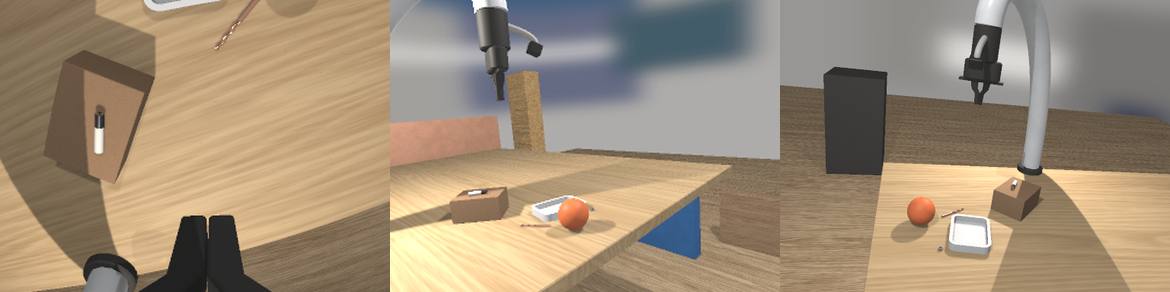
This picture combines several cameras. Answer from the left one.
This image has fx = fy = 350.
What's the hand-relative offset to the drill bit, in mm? Move 25 mm right, 48 mm up and 281 mm forward.
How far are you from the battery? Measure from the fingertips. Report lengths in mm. 255 mm.
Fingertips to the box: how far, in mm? 262 mm in a straight line.
